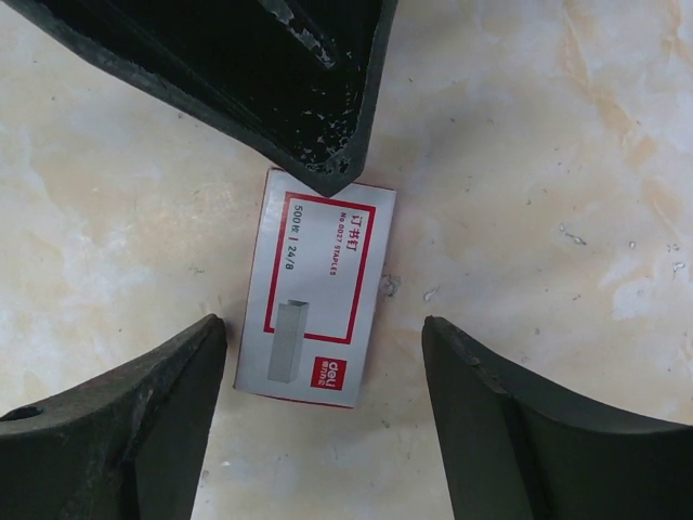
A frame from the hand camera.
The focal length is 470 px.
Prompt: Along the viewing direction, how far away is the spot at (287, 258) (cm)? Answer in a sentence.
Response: From the lens, the spot at (287, 258) is about 14.1 centimetres away.

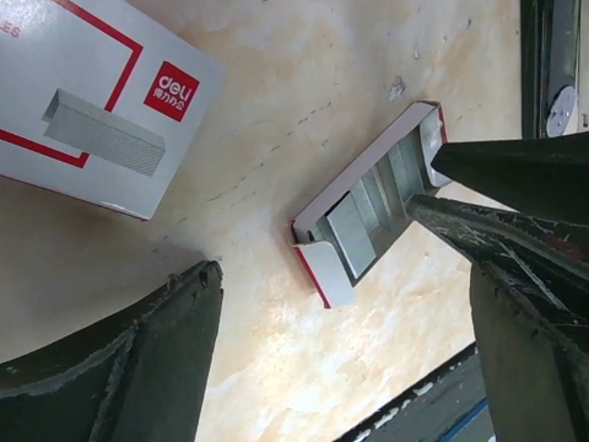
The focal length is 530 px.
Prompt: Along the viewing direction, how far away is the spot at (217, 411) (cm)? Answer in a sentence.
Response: From the lens, the spot at (217, 411) is about 18.3 centimetres away.

